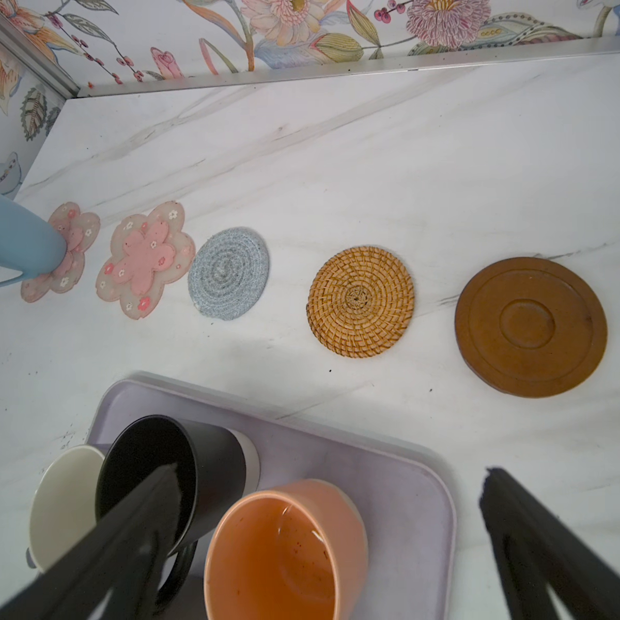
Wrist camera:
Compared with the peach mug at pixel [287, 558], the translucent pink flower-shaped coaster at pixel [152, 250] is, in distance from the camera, farther.
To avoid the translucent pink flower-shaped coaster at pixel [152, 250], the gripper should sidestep right.
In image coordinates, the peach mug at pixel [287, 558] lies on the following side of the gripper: left.
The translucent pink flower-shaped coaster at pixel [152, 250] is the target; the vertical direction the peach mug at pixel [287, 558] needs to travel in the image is up.
